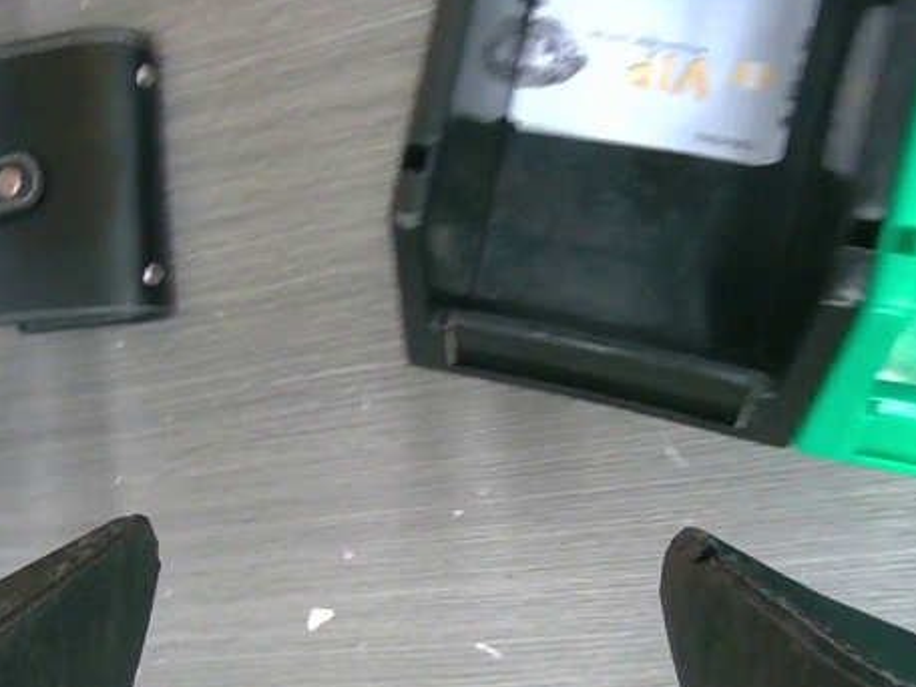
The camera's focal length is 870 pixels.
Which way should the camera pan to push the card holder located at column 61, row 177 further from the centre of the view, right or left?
Right
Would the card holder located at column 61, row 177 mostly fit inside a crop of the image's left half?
Yes
